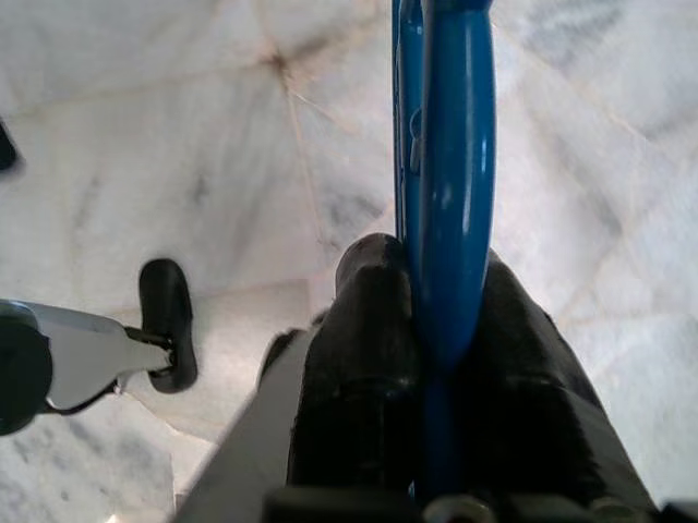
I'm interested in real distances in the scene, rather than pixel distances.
distance from the point at (300, 123) to the point at (348, 223) is roughly 16.0cm
The actual distance between the point at (238, 368) and the point at (298, 109) is close to 38.4cm.
The camera sees the point at (348, 223) at a depth of 63.5cm.
The direct distance between the point at (267, 101) and the point at (86, 441) works out to 56.7cm.
Relative to the camera, the point at (524, 29) sits at a depth of 64.1cm.
The range from the camera to the point at (267, 101) is 64.0cm.
